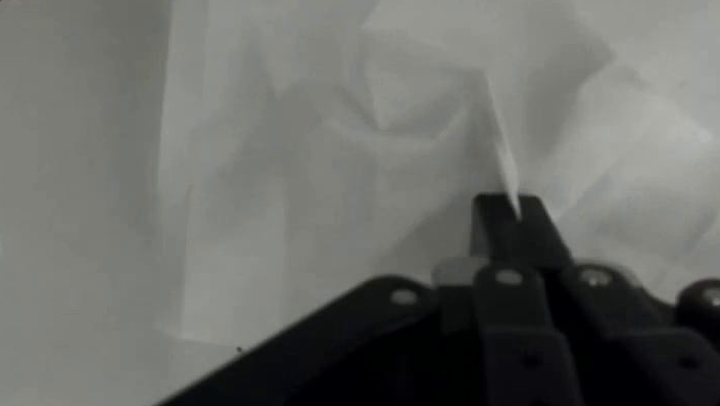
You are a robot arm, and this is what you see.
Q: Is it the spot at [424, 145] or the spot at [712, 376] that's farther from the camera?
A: spot at [424, 145]
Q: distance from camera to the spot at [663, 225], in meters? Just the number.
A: 0.167
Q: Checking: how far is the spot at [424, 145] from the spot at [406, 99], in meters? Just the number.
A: 0.012
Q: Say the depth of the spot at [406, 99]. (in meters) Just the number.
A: 0.174
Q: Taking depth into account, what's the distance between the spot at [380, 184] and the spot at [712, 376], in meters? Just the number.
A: 0.093
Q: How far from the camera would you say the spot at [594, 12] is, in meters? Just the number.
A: 0.182
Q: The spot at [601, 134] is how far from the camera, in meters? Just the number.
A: 0.169
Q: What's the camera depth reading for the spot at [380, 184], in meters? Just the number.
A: 0.176
